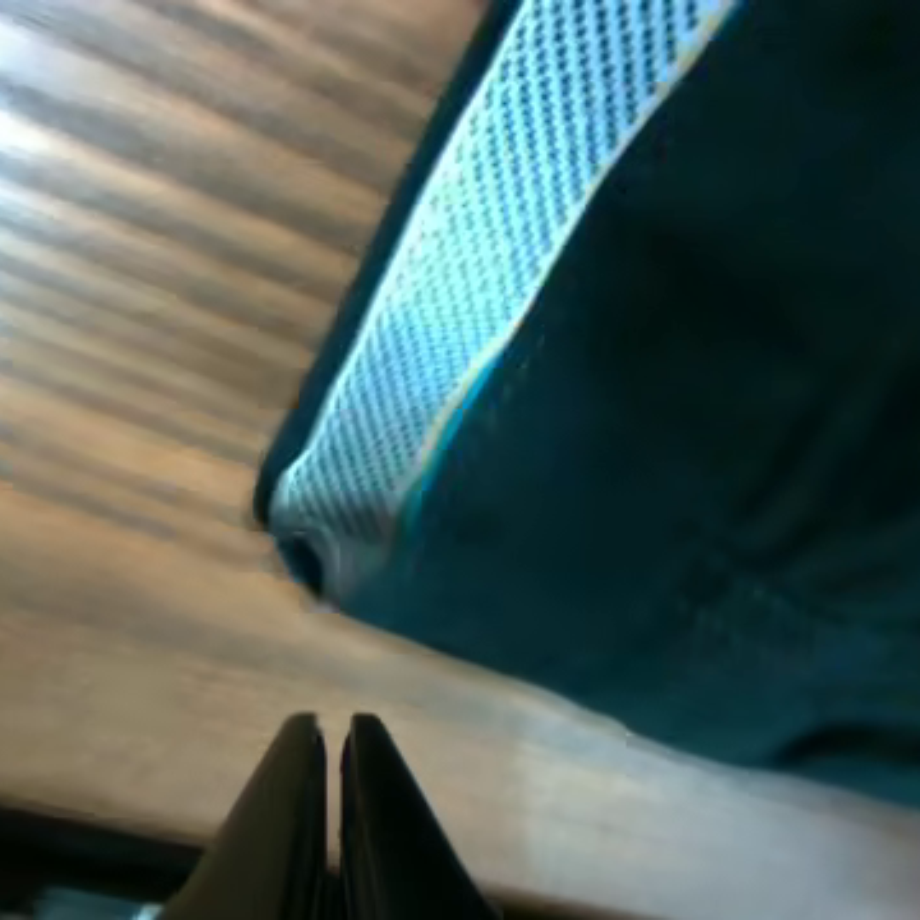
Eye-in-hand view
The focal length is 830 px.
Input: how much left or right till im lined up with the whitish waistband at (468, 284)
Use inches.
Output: Right 0.7 in
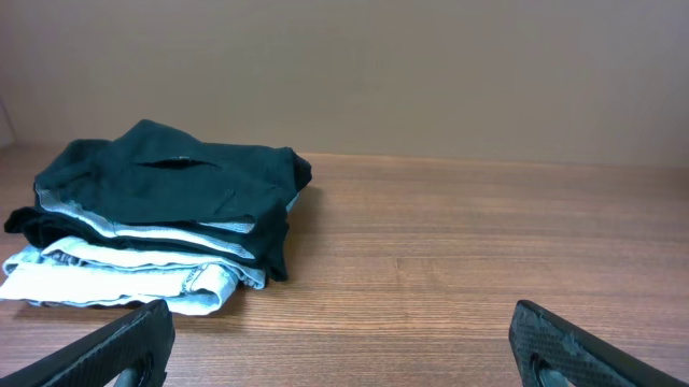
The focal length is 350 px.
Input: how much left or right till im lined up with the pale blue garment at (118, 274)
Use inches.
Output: Left 7.7 in
